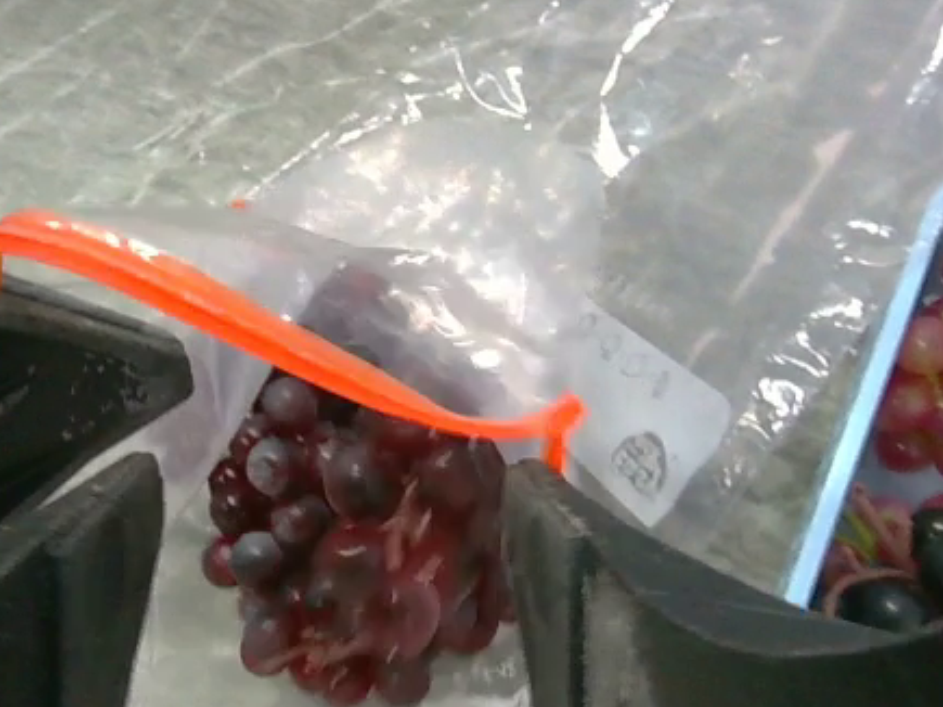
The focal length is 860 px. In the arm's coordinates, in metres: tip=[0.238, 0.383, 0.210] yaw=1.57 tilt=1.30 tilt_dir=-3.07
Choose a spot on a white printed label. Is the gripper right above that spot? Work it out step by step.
White printed label: pixel (655, 426)
Where the gripper would land: (442, 575)
Error right in the picture ≈ 0.074 m
Error up in the picture ≈ 0.068 m
Picture right, in the arm's axes = (cos(yaw), sin(yaw)) = (cos(1.57), sin(1.57)) = (0.001, 1.000)
Picture up, in the arm's axes = (-sin(yaw), cos(yaw)) = (-1.000, 0.001)
Move = error right × picture right + error up × picture up = 0.074 × (0.001, 1.000) + 0.068 × (-1.000, 0.001) = (-0.068, 0.074) m
Target = tip + move = (0.238, 0.383) + (-0.068, 0.074) = (0.170, 0.457) m
Length of the move = √((-0.068)² + 0.074²) = 0.100 m
Lined up (within 0.02 m)? 0.100 ≥ 0.02, so no
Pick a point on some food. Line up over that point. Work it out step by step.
Food: pixel (356, 545)
Where the gripper would land: (442, 575)
Error right in the picture ≈ -0.023 m
Error up in the picture ≈ 0.008 m
Picture right, in the arm's axes = (cos(yaw), sin(yaw)) = (cos(1.57), sin(1.57)) = (0.001, 1.000)
Picture up, in the arm's axes = (-sin(yaw), cos(yaw)) = (-1.000, 0.001)
Move = error right × picture right + error up × picture up = -0.023 × (0.001, 1.000) + 0.008 × (-1.000, 0.001) = (-0.008, -0.023) m
Target = tip + move = (0.238, 0.383) + (-0.008, -0.023) = (0.230, 0.360) m
Length of the move = √((-0.008)² + (-0.023)²) = 0.024 m
Lined up to begin with (within 0.02 m)? 0.024 ≥ 0.02, so no
